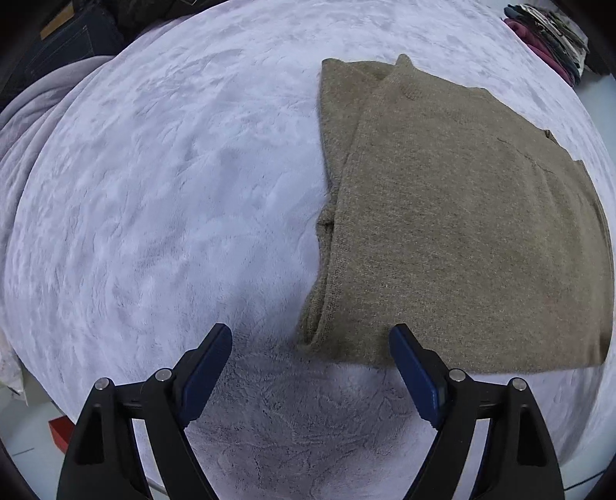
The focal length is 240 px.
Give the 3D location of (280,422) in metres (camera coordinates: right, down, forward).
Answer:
(-0.021, 0.112, 0.137)

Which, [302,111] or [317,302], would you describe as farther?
[302,111]

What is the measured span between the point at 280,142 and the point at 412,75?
17.8cm

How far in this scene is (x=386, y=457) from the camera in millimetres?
133

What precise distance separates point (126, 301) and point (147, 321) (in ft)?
0.10

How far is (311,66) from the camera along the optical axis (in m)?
0.19

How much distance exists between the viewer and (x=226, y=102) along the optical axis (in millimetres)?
183

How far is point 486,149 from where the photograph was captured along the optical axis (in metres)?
0.17

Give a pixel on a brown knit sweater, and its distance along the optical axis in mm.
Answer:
(462, 231), 151 mm

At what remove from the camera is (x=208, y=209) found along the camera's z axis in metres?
0.16

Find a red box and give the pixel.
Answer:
[60, 431]

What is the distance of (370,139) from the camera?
163 mm

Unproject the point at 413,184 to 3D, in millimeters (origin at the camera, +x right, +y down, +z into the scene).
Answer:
(76, -57, 156)

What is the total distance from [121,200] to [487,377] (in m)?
0.35

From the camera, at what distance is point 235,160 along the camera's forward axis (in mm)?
171

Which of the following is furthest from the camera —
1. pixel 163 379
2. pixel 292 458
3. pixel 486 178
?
pixel 486 178

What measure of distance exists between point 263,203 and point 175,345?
0.406 feet

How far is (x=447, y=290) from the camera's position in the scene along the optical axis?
14.1 centimetres

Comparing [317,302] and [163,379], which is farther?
[317,302]

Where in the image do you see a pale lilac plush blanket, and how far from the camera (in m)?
(154, 192), 0.167 m
